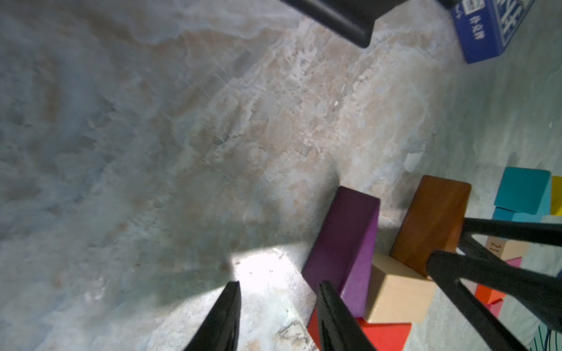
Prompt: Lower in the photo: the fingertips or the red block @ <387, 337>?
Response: the red block @ <387, 337>

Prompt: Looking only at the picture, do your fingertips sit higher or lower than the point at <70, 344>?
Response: higher

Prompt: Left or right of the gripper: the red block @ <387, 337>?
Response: right

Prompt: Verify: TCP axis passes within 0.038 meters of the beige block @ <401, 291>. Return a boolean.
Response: false

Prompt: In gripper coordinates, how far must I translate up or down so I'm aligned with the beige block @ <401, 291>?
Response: down by 0.020 meters

